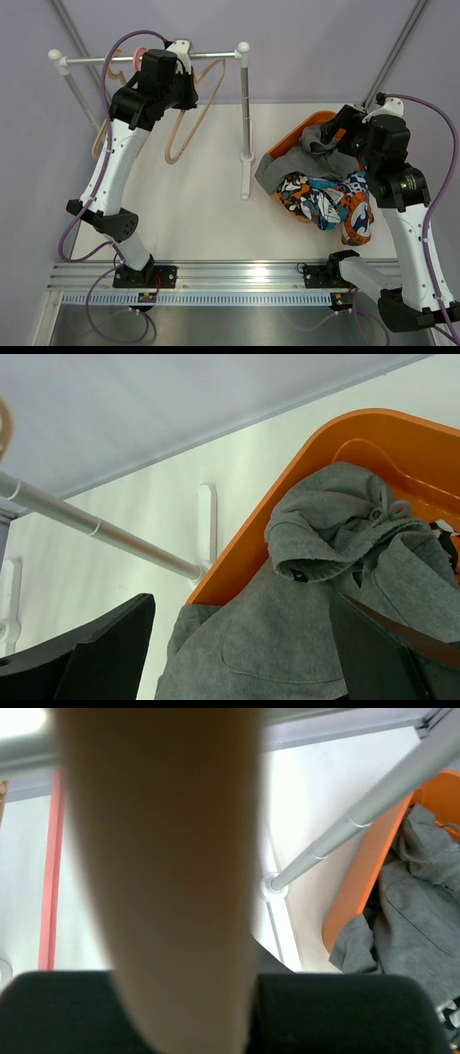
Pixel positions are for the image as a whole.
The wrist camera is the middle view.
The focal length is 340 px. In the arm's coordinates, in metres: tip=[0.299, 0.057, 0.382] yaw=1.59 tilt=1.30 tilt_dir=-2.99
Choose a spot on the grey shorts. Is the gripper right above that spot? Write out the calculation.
Grey shorts: pixel (309, 630)
Going straight down, the gripper lands at: (326, 651)
Error right in the picture ≈ -0.017 m
Error up in the picture ≈ 0.021 m
Picture right, in the arm's axes = (cos(yaw), sin(yaw)) = (cos(1.59), sin(1.59)) = (-0.019, 1.000)
Picture up, in the arm's axes = (-sin(yaw), cos(yaw)) = (-1.000, -0.019)
Move = error right × picture right + error up × picture up = -0.017 × (-0.019, 1.000) + 0.021 × (-1.000, -0.019) = (-0.021, -0.017) m
New position = tip + move = (0.299, 0.057) + (-0.021, -0.017) = (0.278, 0.040) m
Length of the move = √((-0.021)² + (-0.017)²) = 0.027 m
Lined up (within 0.02 m)? 0.027 ≥ 0.02, so no
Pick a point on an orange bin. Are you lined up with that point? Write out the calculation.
Orange bin: pixel (412, 442)
Going straight down, the gripper lands at: (326, 651)
Error right in the picture ≈ 0.116 m
Error up in the picture ≈ 0.235 m
Picture right, in the arm's axes = (cos(yaw), sin(yaw)) = (cos(1.59), sin(1.59)) = (-0.019, 1.000)
Picture up, in the arm's axes = (-sin(yaw), cos(yaw)) = (-1.000, -0.019)
Move = error right × picture right + error up × picture up = 0.116 × (-0.019, 1.000) + 0.235 × (-1.000, -0.019) = (-0.237, 0.112) m
New position = tip + move = (0.299, 0.057) + (-0.237, 0.112) = (0.062, 0.169) m
Length of the move = √((-0.237)² + 0.112²) = 0.262 m
Lined up (within 0.02 m)? 0.262 ≥ 0.02, so no
